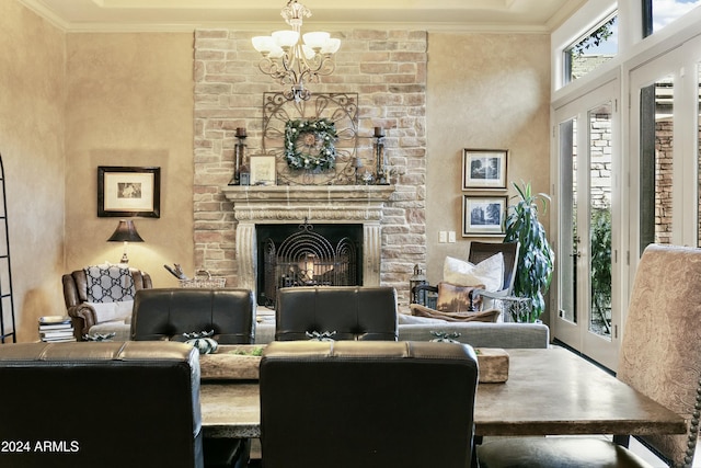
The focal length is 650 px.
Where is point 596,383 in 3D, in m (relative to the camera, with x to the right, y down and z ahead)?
(0.77, 0.46, 2.02)

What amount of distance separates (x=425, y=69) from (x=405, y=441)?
19.1 ft

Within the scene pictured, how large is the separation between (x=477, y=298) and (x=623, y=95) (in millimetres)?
1919

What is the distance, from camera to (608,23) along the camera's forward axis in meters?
5.42

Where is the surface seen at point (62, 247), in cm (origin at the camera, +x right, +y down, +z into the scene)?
(-296, 14, 667)

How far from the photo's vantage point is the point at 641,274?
218 cm

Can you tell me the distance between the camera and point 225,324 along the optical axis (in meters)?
2.56

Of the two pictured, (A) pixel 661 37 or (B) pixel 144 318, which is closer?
(B) pixel 144 318

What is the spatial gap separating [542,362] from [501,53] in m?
5.06

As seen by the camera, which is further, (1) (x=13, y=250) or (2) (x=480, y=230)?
(2) (x=480, y=230)

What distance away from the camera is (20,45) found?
5.75 meters

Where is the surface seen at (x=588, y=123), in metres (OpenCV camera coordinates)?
(2.09, -0.97, 5.68)

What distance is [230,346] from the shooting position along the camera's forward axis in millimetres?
2381

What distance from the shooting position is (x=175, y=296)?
8.38ft

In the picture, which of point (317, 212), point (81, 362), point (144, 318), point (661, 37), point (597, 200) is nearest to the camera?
point (81, 362)

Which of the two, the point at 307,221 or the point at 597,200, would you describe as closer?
the point at 597,200

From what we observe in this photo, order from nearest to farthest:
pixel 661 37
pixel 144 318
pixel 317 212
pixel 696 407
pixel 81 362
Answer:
1. pixel 81 362
2. pixel 696 407
3. pixel 144 318
4. pixel 661 37
5. pixel 317 212

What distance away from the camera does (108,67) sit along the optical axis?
6.67 m

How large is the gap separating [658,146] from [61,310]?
5.63m

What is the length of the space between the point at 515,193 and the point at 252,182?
8.95ft

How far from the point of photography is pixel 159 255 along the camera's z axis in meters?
6.71

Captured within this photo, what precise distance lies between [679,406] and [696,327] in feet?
0.75

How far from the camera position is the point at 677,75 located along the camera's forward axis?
4.14 metres
